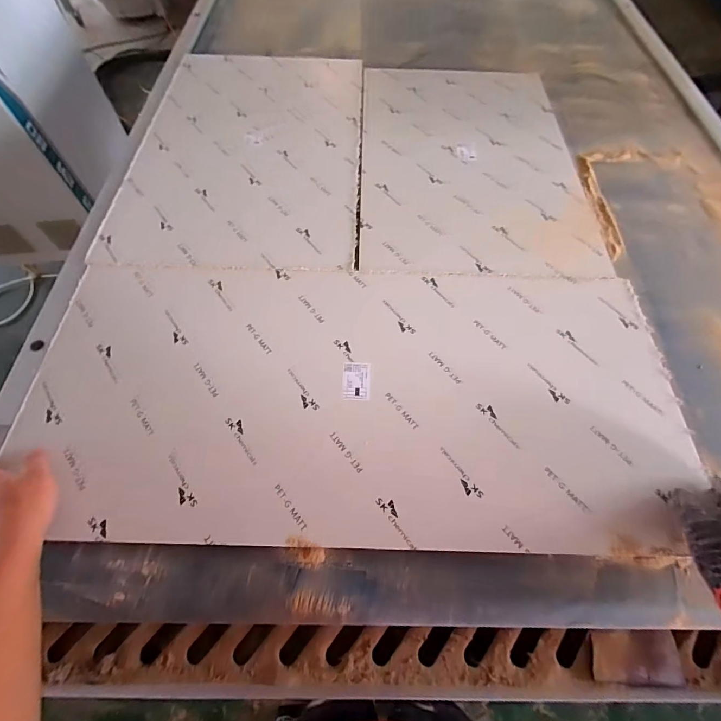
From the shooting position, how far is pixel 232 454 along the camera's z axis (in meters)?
0.50

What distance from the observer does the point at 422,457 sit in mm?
502

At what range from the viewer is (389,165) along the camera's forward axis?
0.80m

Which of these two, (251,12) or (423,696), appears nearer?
(423,696)

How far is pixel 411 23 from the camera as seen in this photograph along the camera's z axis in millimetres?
1172

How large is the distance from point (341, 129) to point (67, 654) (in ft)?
3.57

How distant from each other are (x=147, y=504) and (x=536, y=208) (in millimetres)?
845

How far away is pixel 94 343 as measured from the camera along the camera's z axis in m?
0.58

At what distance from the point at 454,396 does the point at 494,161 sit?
0.58 m

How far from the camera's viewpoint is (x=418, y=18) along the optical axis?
3.893 ft

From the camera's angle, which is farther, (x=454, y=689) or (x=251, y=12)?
(x=251, y=12)

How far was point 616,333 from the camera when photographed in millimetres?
604

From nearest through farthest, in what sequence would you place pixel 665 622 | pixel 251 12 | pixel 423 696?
pixel 665 622
pixel 423 696
pixel 251 12

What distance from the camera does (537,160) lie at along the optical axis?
2.709ft

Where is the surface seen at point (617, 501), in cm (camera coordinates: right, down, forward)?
(33.4, 18.4, 47.8)

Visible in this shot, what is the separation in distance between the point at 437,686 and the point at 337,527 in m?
0.29

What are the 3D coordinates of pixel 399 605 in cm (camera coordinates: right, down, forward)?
(4.6, 29.3, 43.9)

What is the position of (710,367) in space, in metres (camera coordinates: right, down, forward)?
(0.570, 0.012, 0.600)

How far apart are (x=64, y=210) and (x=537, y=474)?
2.06 metres

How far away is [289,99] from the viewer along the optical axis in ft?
3.02

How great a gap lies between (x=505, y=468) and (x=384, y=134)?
773 millimetres

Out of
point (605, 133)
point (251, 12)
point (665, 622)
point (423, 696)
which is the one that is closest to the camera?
point (665, 622)

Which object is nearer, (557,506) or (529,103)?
(557,506)
